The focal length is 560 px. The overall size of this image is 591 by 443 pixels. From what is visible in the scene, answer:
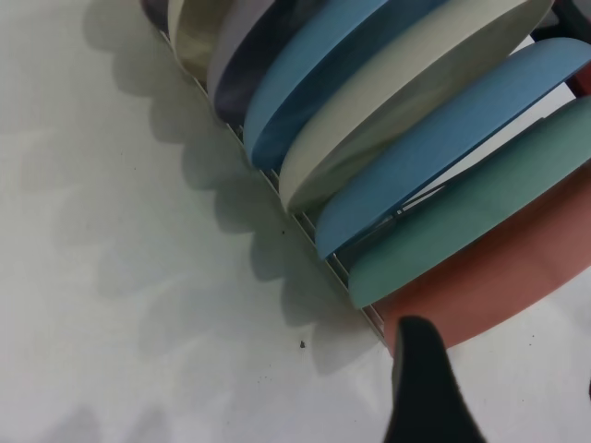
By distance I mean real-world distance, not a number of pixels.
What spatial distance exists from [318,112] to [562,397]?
1.095 ft

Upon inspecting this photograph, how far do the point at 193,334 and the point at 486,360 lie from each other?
232 millimetres

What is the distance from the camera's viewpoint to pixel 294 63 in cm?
26.5

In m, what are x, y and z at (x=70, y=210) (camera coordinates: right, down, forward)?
(-0.128, -0.009, 0.317)

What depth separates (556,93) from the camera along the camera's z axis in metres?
0.620

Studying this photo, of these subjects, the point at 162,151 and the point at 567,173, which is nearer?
the point at 567,173

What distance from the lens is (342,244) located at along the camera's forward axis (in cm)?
30.6

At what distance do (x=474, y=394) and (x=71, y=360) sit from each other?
0.917 ft

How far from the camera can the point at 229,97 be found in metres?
0.319

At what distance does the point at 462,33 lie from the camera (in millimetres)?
248

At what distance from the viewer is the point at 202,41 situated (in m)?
0.325

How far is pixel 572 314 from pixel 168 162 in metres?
0.374

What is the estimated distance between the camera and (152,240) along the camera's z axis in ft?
1.095

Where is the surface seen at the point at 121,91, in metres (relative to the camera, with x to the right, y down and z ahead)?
(-0.113, -0.085, 0.357)

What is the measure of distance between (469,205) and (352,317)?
0.462 feet

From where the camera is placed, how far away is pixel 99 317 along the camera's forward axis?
30.5 centimetres

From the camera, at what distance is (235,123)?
35.3 cm

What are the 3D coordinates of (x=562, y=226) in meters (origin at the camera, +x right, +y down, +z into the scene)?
(0.125, 0.000, 0.274)

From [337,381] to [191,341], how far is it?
0.328ft
